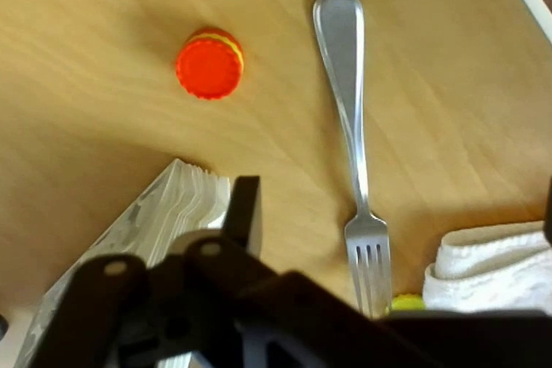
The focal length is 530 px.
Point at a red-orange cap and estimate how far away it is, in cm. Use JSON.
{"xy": [210, 65], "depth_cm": 26.0}
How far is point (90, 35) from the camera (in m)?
0.268
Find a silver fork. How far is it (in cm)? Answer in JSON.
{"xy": [350, 80], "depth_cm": 27.3}
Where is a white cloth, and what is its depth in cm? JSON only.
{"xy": [508, 276], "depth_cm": 31.9}
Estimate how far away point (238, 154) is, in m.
0.303
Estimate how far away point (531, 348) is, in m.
0.088
